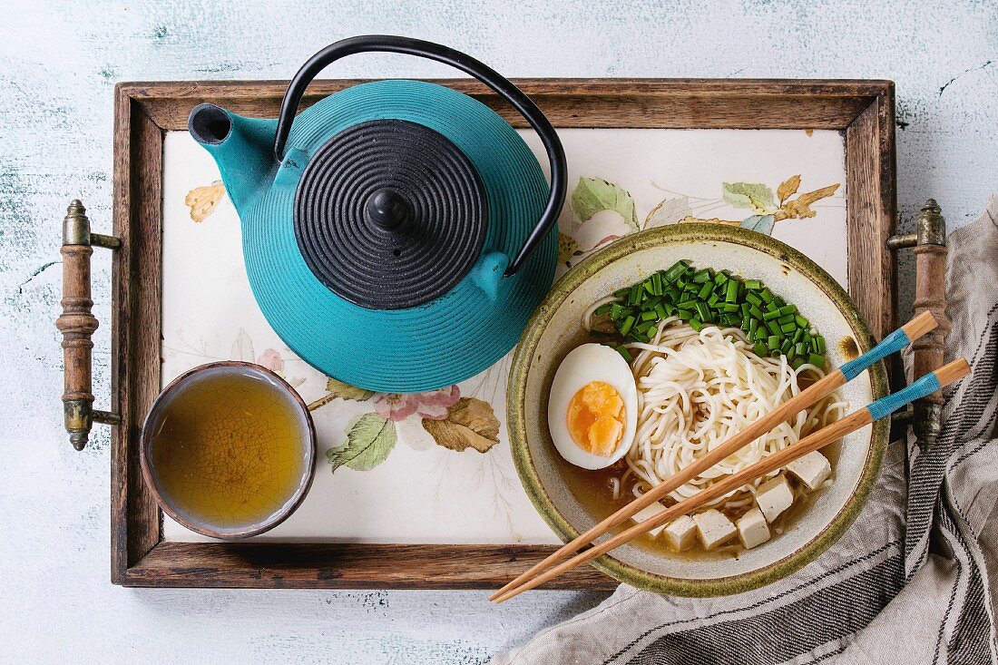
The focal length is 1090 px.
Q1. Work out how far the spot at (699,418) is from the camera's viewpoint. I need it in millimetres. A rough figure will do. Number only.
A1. 522

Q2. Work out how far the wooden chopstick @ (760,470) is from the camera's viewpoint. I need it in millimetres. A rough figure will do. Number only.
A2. 457

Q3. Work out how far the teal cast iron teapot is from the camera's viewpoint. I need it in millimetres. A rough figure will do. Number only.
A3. 429

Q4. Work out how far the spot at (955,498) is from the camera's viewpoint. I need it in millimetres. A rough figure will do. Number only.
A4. 515

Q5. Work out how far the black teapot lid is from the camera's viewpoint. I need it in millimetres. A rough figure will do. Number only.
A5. 428

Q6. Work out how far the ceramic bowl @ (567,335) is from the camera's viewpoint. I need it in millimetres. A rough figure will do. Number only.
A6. 503

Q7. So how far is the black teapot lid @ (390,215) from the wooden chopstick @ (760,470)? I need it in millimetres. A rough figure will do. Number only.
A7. 187

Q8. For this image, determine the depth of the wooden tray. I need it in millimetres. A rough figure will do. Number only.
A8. 532

